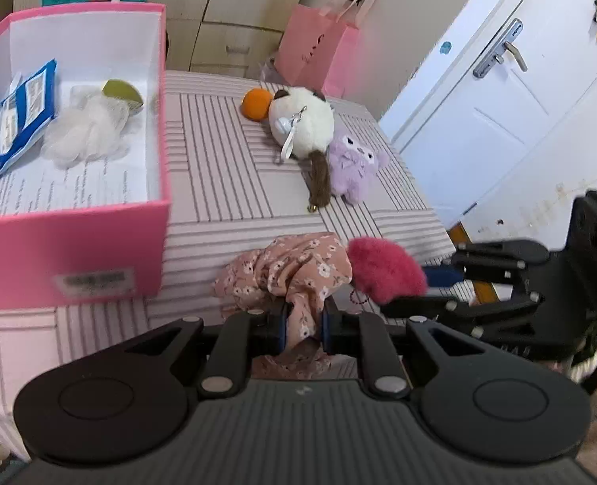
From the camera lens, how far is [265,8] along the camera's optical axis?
32.88 inches

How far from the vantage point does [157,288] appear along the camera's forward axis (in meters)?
0.177

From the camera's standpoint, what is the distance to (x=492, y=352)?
0.212 feet

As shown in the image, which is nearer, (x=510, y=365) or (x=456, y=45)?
(x=510, y=365)

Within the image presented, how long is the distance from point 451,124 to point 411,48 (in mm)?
294

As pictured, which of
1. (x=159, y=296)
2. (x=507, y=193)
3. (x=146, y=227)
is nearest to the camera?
(x=146, y=227)

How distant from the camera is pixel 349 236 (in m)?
0.307

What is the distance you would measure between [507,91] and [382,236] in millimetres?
790

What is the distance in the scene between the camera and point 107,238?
11.0 centimetres

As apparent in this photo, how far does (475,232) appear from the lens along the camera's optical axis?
142.2 cm

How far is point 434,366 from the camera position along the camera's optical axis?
6.6 centimetres

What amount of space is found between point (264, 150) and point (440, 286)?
0.762ft

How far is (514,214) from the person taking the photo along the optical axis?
1199 mm

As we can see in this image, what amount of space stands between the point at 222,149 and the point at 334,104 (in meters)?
0.256

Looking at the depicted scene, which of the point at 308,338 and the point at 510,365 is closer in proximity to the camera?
the point at 510,365

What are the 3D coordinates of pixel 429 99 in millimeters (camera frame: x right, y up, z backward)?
(340, 368, -648)

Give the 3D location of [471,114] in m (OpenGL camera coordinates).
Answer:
(0.530, 0.386, -0.732)

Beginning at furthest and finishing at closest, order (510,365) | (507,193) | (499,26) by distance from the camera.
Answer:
(507,193) > (499,26) > (510,365)

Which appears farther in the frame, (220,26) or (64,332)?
(220,26)

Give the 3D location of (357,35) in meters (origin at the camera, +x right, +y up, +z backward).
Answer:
(0.155, 0.548, -0.634)

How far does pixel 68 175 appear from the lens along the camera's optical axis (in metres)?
0.198

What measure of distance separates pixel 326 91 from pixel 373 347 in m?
0.817

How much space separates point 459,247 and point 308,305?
159mm
